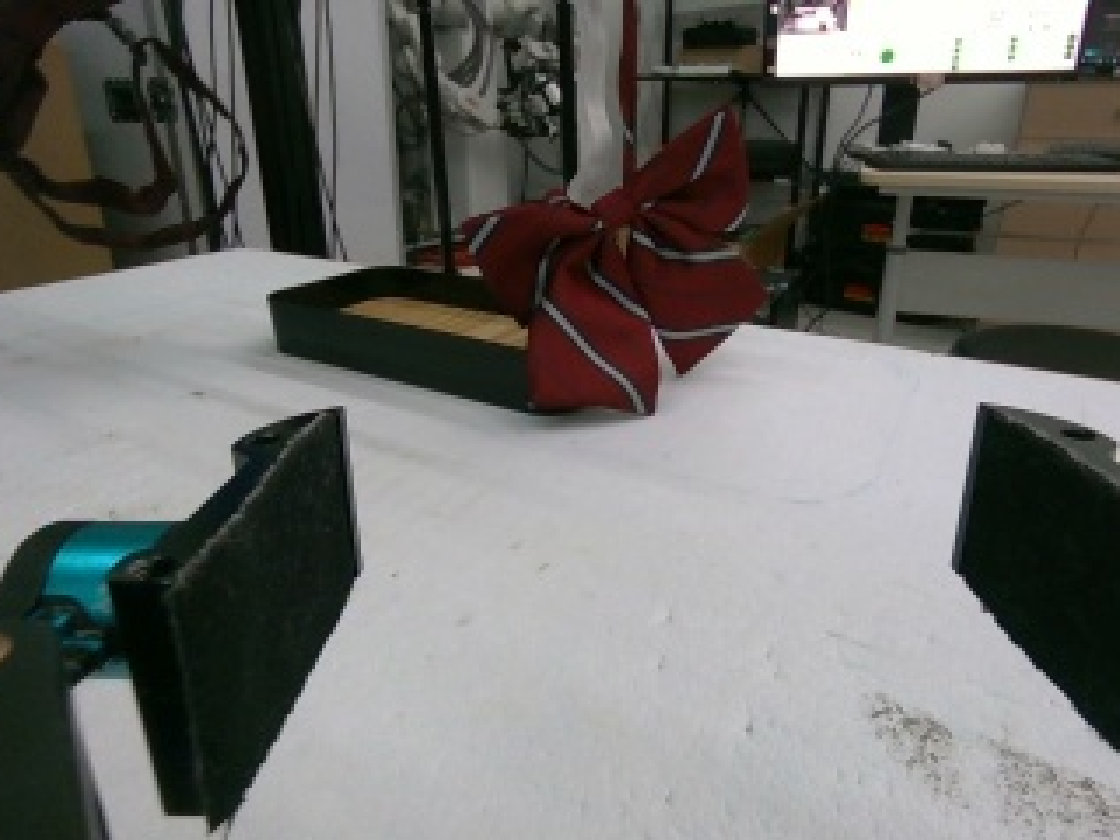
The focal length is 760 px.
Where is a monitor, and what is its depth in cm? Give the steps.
Pixel: (841, 40)
Opposite edges: (775, 40), (1079, 40)
Span in pixels = 1079 - 775 = 304 px
True span: about 56.9 cm
Depth = focal length * true span / span in pixels = 760 * 56.9 / 304 = 142.2 cm
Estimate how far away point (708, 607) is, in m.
0.215
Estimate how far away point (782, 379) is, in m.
0.380
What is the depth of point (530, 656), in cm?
19.6
